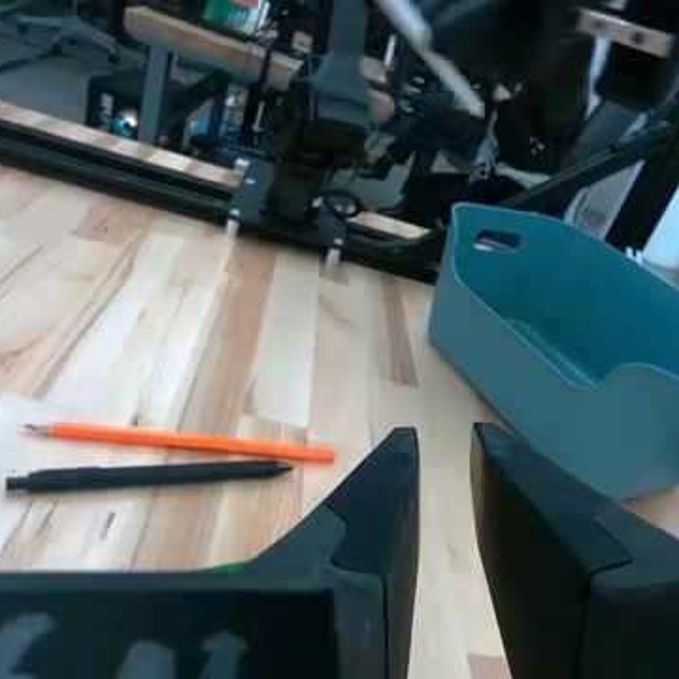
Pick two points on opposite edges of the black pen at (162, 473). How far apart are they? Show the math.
True size ≈ 14.5 cm
Edge pixels: (6, 483), (290, 466)
Apparent size = √((290 − 6)² + (483 − 466)²) = 285 px
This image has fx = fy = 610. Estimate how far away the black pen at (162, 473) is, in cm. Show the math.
Distance from the camera = focal length × true size / apparent size = 610 × 14.5 / 285 = 31.0 cm
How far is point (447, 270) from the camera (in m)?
0.521
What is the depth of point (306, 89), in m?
0.574
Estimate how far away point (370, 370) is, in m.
0.496
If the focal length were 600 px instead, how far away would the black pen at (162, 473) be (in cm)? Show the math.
Distance from the camera = focal length × true size / apparent size = 600 × 14.5 / 285 = 30.5 cm
